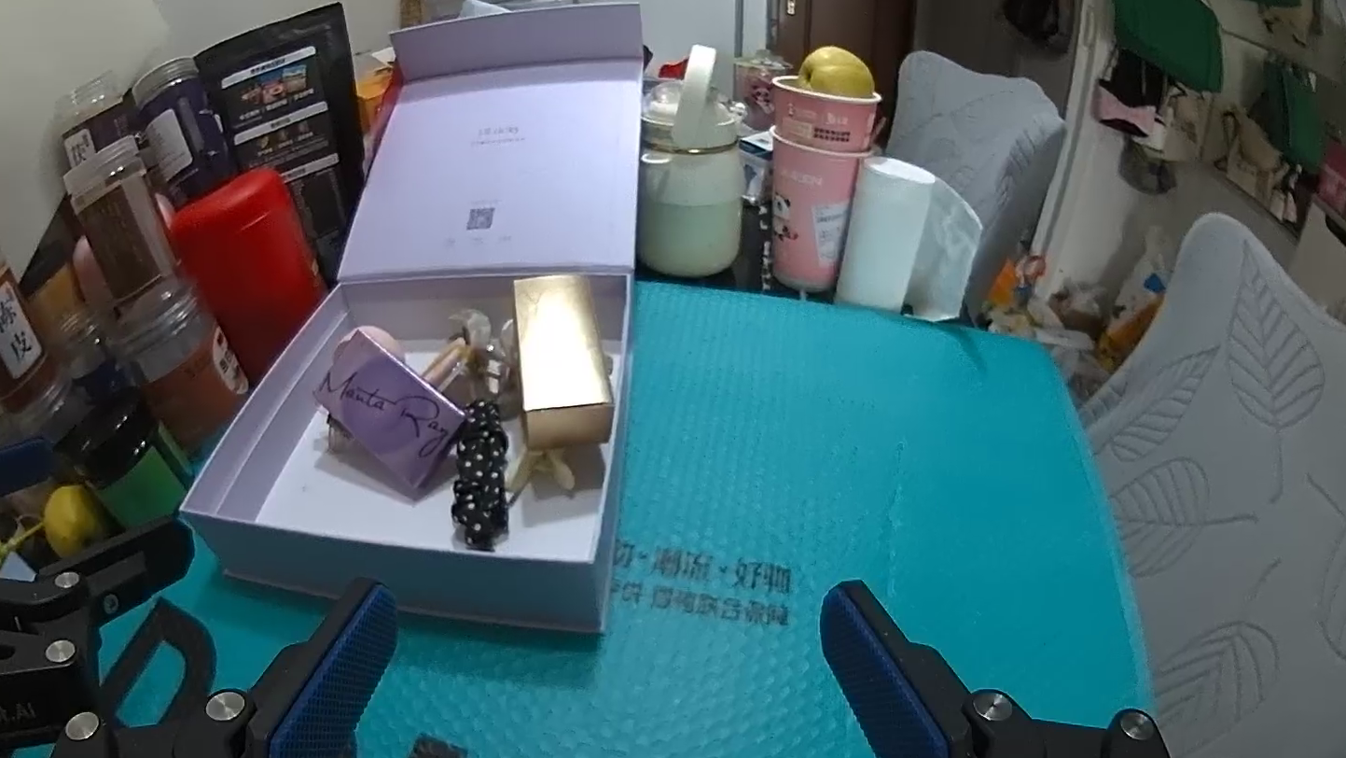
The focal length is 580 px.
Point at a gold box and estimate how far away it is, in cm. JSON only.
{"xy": [566, 384], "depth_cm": 28.7}
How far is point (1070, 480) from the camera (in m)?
0.288
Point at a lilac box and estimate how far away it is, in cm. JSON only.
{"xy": [505, 169], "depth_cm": 40.4}
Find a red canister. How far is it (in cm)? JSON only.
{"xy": [240, 240], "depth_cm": 33.0}
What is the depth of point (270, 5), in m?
0.475
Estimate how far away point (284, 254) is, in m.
0.363
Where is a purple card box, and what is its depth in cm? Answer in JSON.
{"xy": [369, 392], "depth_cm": 31.1}
